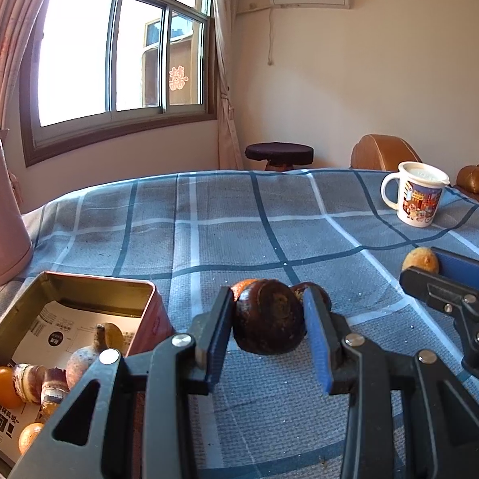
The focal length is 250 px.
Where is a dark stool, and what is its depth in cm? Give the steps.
Position in the image: (280, 156)
Edge pixels: (245, 155), (313, 158)
Apparent span = √((313 - 245)² + (158 - 155)²) = 68 px
Physical span ≈ 57.2 cm
Distance = focal length · physical span / apparent span = 250 · 57.2 / 68 = 210.3 cm
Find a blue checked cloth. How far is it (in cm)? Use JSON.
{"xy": [193, 234], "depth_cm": 31.3}
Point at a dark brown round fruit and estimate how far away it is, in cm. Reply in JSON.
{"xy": [269, 316], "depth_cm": 10.5}
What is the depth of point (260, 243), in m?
0.323
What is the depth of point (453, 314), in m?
0.094
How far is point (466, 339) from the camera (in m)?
0.074
